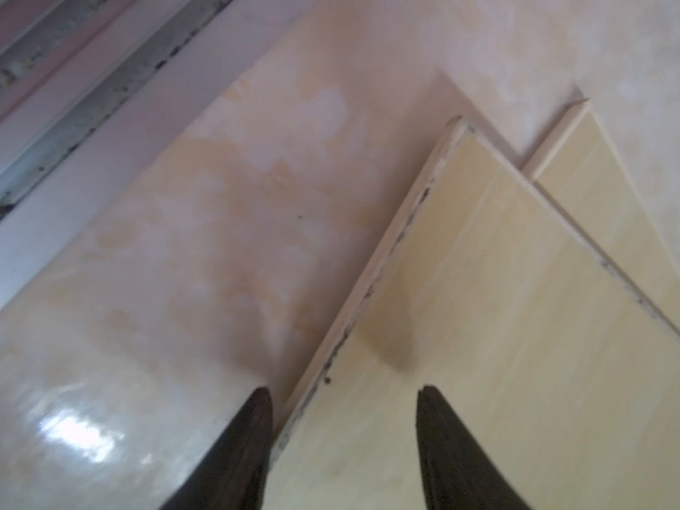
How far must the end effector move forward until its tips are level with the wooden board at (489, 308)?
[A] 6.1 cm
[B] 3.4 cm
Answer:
B
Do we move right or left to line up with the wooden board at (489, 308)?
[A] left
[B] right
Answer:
B
